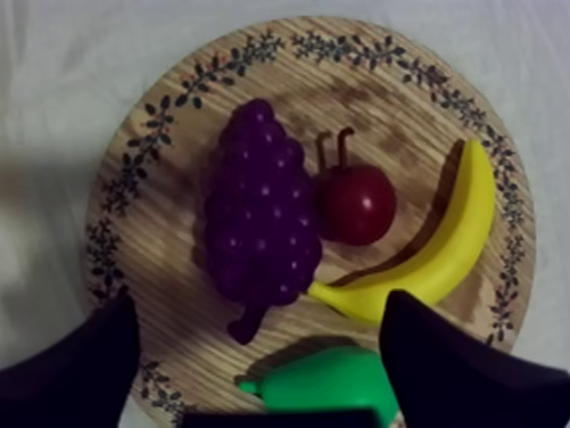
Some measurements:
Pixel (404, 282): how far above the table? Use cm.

Its height is 3.3 cm.

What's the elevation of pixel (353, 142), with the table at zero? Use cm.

Its height is 0.0 cm.

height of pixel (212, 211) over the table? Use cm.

It's 4.0 cm up.

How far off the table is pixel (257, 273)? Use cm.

It's 5.0 cm up.

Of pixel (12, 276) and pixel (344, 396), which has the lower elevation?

It's pixel (12, 276).

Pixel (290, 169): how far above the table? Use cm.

Its height is 4.6 cm.

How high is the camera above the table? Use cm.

The camera is at 28.3 cm.

